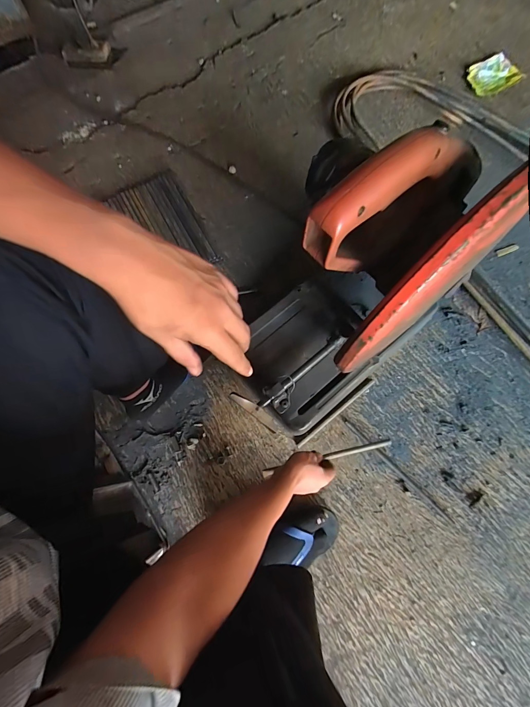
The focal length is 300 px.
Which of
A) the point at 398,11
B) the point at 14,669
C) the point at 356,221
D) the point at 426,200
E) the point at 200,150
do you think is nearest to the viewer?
the point at 14,669

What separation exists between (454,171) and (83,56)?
3.957ft

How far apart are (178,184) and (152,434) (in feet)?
2.275

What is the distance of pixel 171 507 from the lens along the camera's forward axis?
2.047ft

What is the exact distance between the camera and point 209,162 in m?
0.914

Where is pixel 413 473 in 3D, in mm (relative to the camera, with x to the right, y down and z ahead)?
(322, 266, 637)

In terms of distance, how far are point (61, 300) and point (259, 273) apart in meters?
0.533

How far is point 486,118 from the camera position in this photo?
3.000ft

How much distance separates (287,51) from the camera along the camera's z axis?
3.306 feet

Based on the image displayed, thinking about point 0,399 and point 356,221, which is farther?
point 0,399

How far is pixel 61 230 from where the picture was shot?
0.219m

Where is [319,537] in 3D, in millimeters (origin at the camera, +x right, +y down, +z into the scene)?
(108, 368, 566)

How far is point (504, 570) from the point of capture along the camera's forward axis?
572 mm

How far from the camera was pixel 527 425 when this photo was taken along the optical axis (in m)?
0.672

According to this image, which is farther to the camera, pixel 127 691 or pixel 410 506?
pixel 410 506

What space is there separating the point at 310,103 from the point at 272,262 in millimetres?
542

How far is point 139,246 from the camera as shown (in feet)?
0.745

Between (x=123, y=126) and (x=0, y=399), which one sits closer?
(x=0, y=399)

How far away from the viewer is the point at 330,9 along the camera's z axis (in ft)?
3.471

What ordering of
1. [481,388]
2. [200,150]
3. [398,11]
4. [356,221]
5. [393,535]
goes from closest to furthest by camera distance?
[356,221], [393,535], [481,388], [200,150], [398,11]

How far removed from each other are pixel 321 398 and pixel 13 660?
1.785ft

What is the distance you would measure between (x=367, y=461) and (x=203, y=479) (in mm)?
362

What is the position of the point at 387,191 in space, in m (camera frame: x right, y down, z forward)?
(0.104, -0.133, 0.272)
